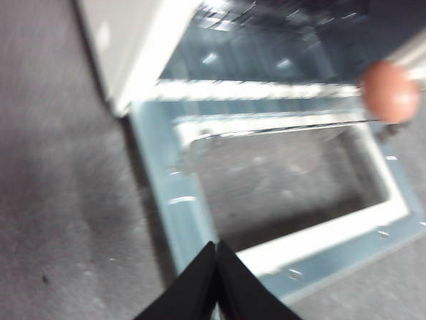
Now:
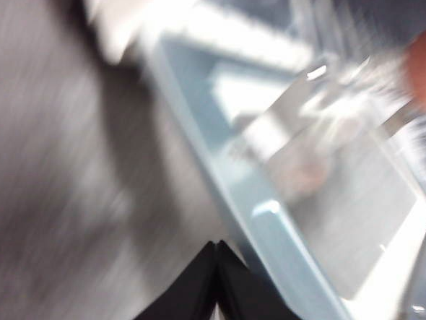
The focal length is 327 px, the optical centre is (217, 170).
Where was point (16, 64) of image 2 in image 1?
[93, 121]
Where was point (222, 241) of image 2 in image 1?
on the gripper
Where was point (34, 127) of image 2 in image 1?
[102, 152]
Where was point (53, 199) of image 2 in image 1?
[112, 188]
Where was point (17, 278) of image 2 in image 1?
[93, 226]
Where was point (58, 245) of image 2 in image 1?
[114, 213]
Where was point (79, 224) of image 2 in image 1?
[126, 202]
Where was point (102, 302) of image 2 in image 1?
[139, 246]
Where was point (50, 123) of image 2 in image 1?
[111, 149]
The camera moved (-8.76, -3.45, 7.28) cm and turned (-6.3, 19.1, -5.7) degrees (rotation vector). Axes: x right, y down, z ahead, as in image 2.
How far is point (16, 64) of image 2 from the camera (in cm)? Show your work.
Same point in image 1: (93, 121)
Lens distortion: small
Without the rotation = (93, 121) rotated by (6.3, -19.1, 5.7) degrees = (-53, 46)
Disparity in x = -53 − 16 = -69 px
Pixels from centre = -53 − 217 = -270 px
Depth = (focal length × move right − pixels from centre × move ahead) / disparity = (327 × (-8.76) − (-270) × 7.28) / (-69) = (-2864.52 − (-1965.6)) / (-69) = -898.92 / (-69) = 13.0 cm
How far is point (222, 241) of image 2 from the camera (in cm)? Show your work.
Same point in image 1: it moves with the camera, so can't triangulate
Depth by eye ≈ 11.8 cm
